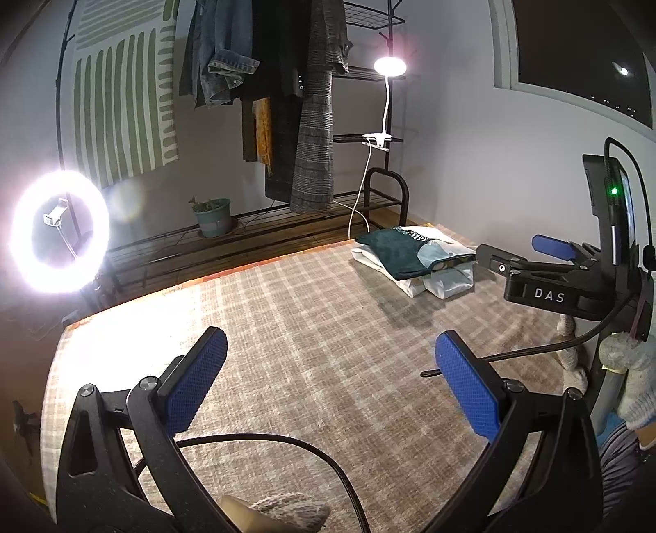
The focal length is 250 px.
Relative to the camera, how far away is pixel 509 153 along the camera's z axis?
2.759 feet

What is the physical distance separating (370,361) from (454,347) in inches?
10.95

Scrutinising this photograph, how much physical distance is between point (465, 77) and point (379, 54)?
0.619 metres

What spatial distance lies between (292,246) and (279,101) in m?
0.695

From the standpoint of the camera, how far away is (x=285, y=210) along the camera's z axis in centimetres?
110.0

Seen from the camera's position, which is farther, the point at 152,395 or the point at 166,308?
the point at 166,308

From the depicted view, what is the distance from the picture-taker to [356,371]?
33.1 centimetres

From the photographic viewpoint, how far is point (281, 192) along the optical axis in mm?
1043

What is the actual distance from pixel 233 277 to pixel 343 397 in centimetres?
35.2

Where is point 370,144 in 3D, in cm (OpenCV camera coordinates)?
(16.1, -45.7, 90.8)

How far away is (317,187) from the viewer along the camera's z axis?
764mm

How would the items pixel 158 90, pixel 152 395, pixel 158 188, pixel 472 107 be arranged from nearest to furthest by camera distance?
1. pixel 152 395
2. pixel 158 90
3. pixel 472 107
4. pixel 158 188

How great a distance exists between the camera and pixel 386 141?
2.958 feet

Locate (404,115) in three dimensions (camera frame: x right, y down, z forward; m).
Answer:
(0.458, -0.886, 1.310)

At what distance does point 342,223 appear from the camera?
1391 millimetres

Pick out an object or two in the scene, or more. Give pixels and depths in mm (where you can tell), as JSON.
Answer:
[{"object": "plaid cloth", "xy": [306, 328], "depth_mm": 402}, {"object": "ring light", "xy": [60, 232]}]

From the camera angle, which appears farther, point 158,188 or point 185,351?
point 158,188

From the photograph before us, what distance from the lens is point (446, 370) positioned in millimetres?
94
